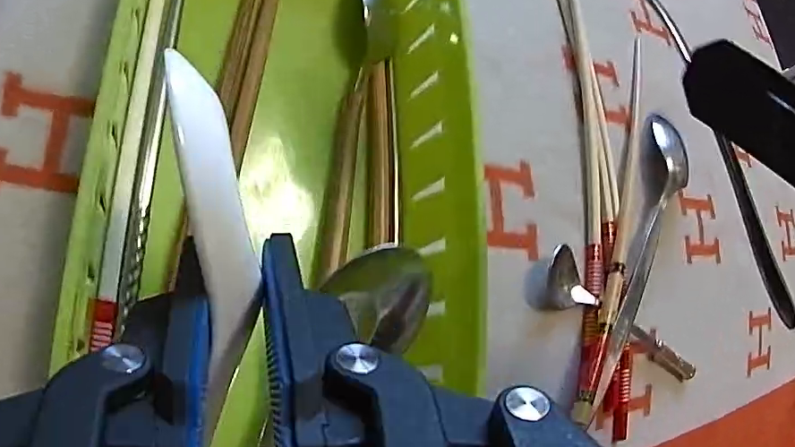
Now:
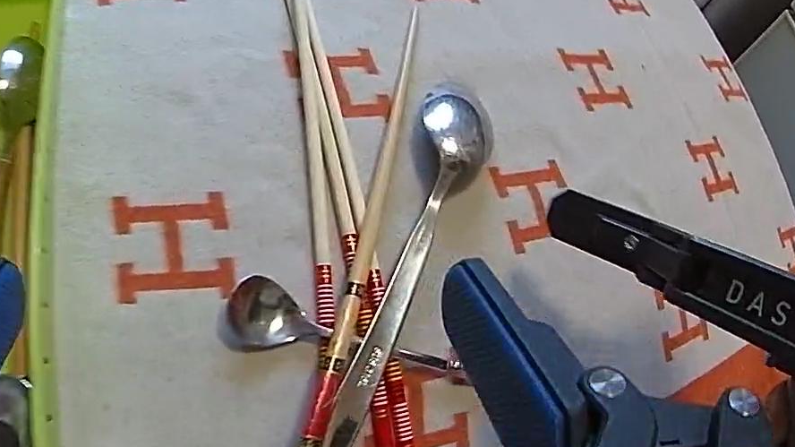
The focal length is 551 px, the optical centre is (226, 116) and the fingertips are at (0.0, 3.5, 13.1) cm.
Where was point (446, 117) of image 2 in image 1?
[665, 138]
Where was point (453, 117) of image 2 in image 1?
[668, 140]
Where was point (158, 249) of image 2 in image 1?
[486, 207]
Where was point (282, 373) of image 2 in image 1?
[559, 334]
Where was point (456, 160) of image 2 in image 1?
[674, 176]
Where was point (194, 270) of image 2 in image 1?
[511, 231]
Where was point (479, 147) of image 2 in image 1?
[684, 169]
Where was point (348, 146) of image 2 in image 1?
[608, 145]
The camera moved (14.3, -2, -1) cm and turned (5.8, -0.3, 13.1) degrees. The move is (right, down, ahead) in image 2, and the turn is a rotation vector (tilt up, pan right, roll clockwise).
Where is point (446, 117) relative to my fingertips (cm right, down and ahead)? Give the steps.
In image 1: (665, 138)
Lens distortion: too large to triangulate
Estimated depth ≈ 24.6 cm
Right of the camera ≈ 10.4 cm
Down from the camera ≈ 0.1 cm
From the fingertips = (right, down, depth) − fingertips = (10.4, 0.1, 24.6) − (0.0, 3.5, 13.1) = (10.4, -3.4, 11.5) cm
If I closed now, would that point be between the fingertips? no
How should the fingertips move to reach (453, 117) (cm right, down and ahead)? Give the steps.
In image 1: (668, 140)
Lens distortion: too large to triangulate
Estimated depth ≈ 24.6 cm
Right of the camera ≈ 10.8 cm
Down from the camera ≈ 0.1 cm
From the fingertips = (right, down, depth) − fingertips = (10.8, 0.1, 24.6) − (0.0, 3.5, 13.1) = (10.8, -3.4, 11.5) cm
If I closed now, would that point be between the fingertips? no
